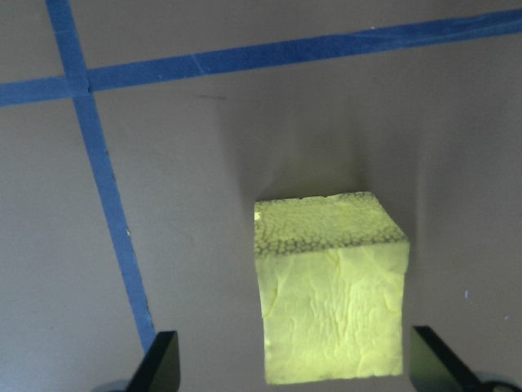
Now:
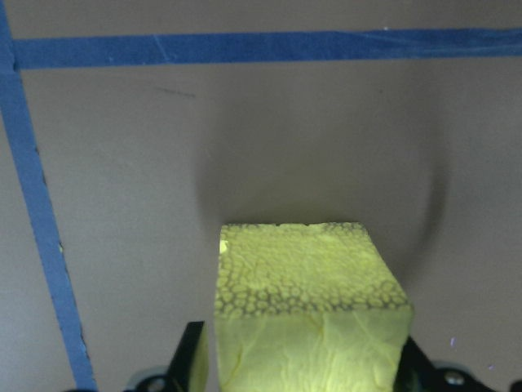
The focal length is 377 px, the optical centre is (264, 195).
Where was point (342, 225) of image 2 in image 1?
[355, 194]
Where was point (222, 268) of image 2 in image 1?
[257, 229]
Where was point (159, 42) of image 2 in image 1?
[195, 59]
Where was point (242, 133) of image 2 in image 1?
[265, 124]
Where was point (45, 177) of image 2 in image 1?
[114, 174]
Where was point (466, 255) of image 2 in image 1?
[467, 212]
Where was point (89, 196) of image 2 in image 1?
[148, 187]
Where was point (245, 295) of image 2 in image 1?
[276, 243]
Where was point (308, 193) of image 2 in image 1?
[324, 169]
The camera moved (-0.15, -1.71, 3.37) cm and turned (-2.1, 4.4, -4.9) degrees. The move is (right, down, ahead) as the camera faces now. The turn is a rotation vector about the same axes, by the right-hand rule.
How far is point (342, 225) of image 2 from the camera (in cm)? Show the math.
Same point in image 1: (355, 194)
Lens distortion: small
Without the rotation = (355, 194) rotated by (2.1, -4.4, 4.9) degrees = (325, 187)
Parallax in y = 187 - 225 = -38 px
Pixels from centre = 187 - 195 = -8 px
Depth = (focal length * move down - pixels from centre * move ahead) / parallax = (377 * (-1.71) - (-8) * 3.37) / (-38) = (-644.67 - (-26.96)) / (-38) = -617.71 / (-38) = 16.3 cm
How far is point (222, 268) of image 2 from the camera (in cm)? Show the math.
Same point in image 1: (257, 229)
Lens distortion: small
Without the rotation = (257, 229) rotated by (2.1, -4.4, 4.9) degrees = (226, 213)
Parallax in y = 213 - 268 = -55 px
Pixels from centre = 213 - 195 = 18 px
Depth = (focal length * move down - pixels from centre * move ahead) / parallax = (377 * (-1.71) - 18 * 3.37) / (-55) = (-644.67 - 60.66) / (-55) = -705.33 / (-55) = 12.8 cm
